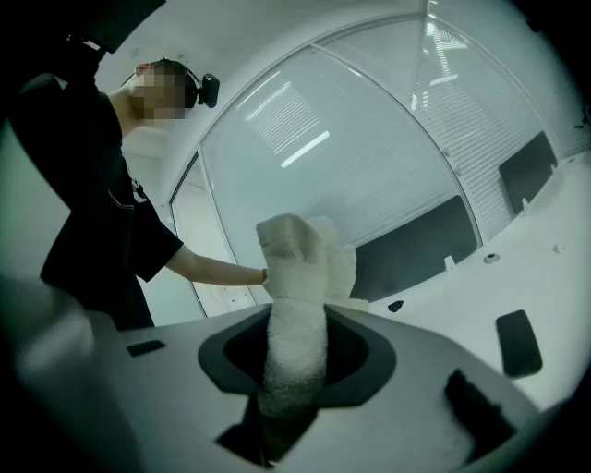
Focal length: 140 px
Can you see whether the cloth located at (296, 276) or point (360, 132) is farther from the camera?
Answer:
Out of the cloth located at (296, 276) and point (360, 132), the one further from the camera is point (360, 132).
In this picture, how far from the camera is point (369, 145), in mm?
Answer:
Looking through the camera, point (369, 145) is about 498 millimeters away.
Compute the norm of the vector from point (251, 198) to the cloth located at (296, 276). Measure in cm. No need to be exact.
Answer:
Point (251, 198) and the cloth located at (296, 276) sit about 76 centimeters from each other.
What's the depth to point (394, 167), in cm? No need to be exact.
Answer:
The depth of point (394, 167) is 47 centimeters.
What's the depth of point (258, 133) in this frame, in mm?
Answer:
The distance from the camera to point (258, 133) is 703 millimeters.
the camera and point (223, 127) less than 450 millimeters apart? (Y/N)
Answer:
N
